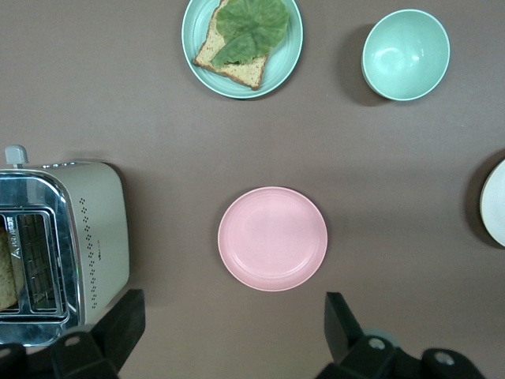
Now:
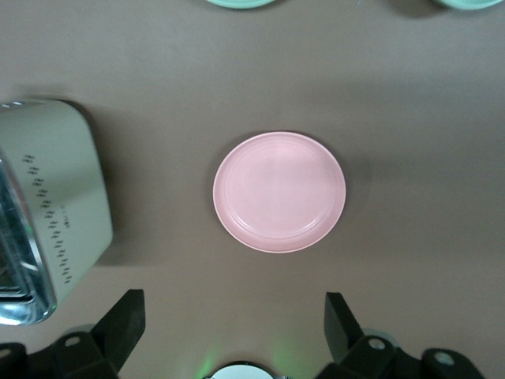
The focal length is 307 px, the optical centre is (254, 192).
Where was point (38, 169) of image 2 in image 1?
[86, 210]
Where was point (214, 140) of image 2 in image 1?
[220, 194]
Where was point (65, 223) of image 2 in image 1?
[99, 256]
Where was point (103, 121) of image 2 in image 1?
[132, 179]
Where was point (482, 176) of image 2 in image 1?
[439, 223]
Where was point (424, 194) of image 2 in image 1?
[393, 239]
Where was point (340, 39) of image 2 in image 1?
[315, 120]
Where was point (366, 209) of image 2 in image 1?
[347, 252]
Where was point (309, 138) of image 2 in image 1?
[296, 192]
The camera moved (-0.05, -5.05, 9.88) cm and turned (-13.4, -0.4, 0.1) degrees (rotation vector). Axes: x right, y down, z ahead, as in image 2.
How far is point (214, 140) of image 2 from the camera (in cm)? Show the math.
Match in image 1: (220, 194)
Lens distortion: small
Without the rotation = (220, 194) rotated by (13.4, 0.4, -0.1) degrees = (221, 121)
Parallax in y = 121 - 140 = -19 px
Pixels from centre = 121 - 192 = -71 px
Depth = (focal length · move down - pixels from centre · move ahead) / parallax = (307 · (-5.05) - (-71) · 9.88) / (-19) = (-1550.35 - (-701.48)) / (-19) = -848.87 / (-19) = 44.7 cm
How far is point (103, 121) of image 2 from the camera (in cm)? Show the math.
Match in image 1: (132, 179)
Lens distortion: small
Without the rotation = (132, 179) rotated by (13.4, 0.4, -0.1) degrees = (130, 105)
Parallax in x = 130 - 103 = 27 px
Pixels from centre = 130 - 254 = -124 px
Depth = (focal length · move right - pixels from centre · move ahead) / parallax = (307 · (-0.05) - (-124) · 9.88) / 27 = (-15.35 - (-1225.12)) / 27 = 1209.77 / 27 = 44.8 cm
